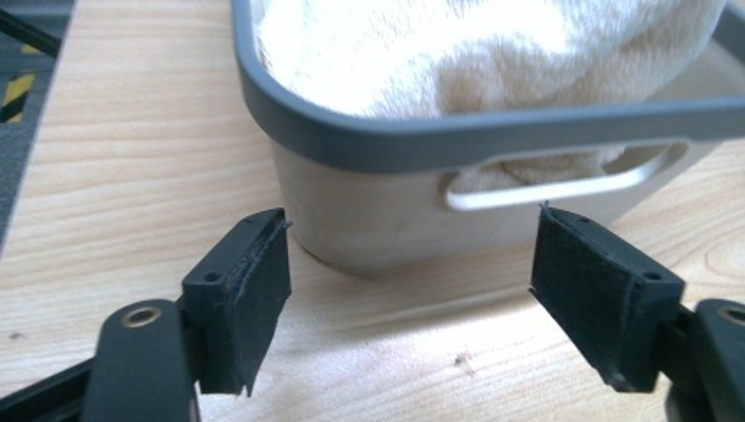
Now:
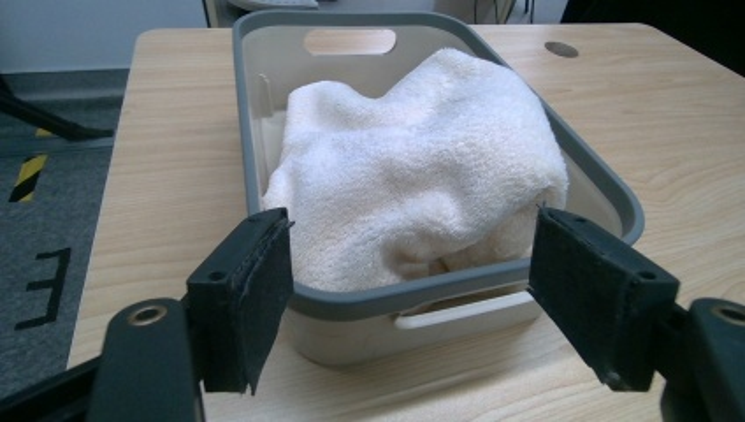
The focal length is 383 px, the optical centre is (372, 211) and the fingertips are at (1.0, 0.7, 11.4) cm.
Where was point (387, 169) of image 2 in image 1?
out of view
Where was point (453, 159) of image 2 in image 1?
out of view
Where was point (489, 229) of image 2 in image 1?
[602, 55]
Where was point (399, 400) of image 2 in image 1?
[433, 314]
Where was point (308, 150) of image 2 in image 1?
out of view
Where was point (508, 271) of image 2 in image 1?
[618, 119]
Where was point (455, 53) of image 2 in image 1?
out of view
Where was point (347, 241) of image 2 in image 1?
[386, 60]
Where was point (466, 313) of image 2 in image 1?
[537, 197]
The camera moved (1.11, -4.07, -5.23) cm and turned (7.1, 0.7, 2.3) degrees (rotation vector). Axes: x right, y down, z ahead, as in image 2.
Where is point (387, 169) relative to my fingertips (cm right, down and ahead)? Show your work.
Same point in image 1: out of view, so can't triangulate
Estimated depth ≈ 17.1 cm
Right of the camera = (x - centre x) * depth / focal length = (387 - 372) * 17.1 / 383 = 0.7 cm
Down from the camera = (y - centre y) * depth / focal length = (169 - 211) * 17.1 / 383 = -1.9 cm
Offset = (right, down, depth) - fingertips = (0.7, -1.9, 17.1) - (1.0, 0.7, 11.4) = (-0.3, -2.6, 5.7) cm
Between the fingers? no
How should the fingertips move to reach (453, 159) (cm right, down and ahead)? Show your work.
Same point in image 1: out of view, so can't triangulate
Estimated depth ≈ 16.4 cm
Right of the camera = (x - centre x) * depth / focal length = (453 - 372) * 16.4 / 383 = 3.5 cm
Down from the camera = (y - centre y) * depth / focal length = (159 - 211) * 16.4 / 383 = -2.2 cm
Offset = (right, down, depth) - fingertips = (3.5, -2.2, 16.4) - (1.0, 0.7, 11.4) = (2.5, -2.9, 5.0) cm
Between the fingers? no
